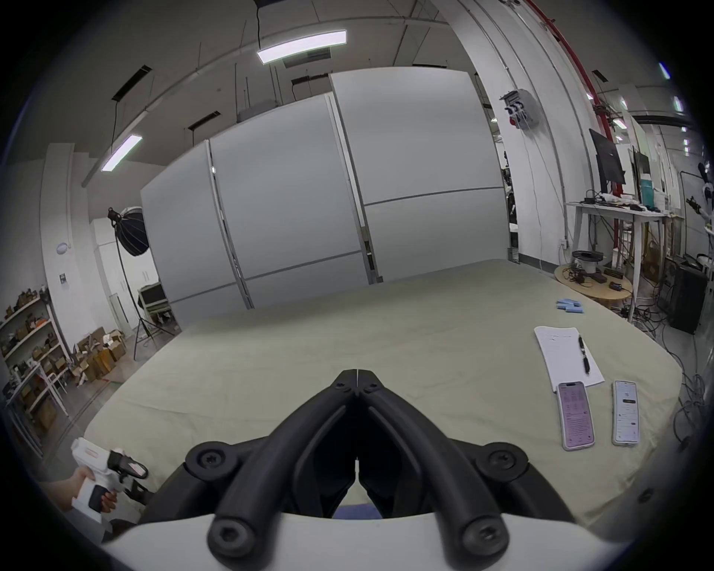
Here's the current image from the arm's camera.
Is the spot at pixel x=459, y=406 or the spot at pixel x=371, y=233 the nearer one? The spot at pixel x=459, y=406
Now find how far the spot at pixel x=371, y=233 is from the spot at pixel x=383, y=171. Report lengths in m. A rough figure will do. 0.4 m
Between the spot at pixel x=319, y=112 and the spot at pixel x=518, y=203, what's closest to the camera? The spot at pixel x=319, y=112
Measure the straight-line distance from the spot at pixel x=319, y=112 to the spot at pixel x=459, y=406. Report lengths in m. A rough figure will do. 1.7 m
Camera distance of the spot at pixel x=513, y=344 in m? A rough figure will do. 0.4 m
